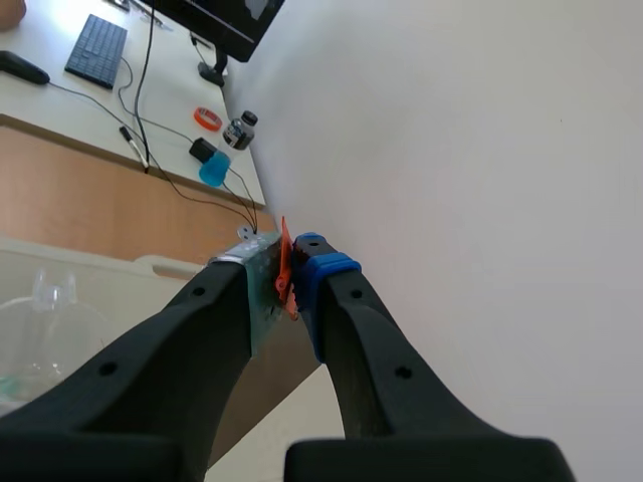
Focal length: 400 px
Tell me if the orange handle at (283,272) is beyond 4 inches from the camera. yes
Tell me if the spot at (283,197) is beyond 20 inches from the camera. yes
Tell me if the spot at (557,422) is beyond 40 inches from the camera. no
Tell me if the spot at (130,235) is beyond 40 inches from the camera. no
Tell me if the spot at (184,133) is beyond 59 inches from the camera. no
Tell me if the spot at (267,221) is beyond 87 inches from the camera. no
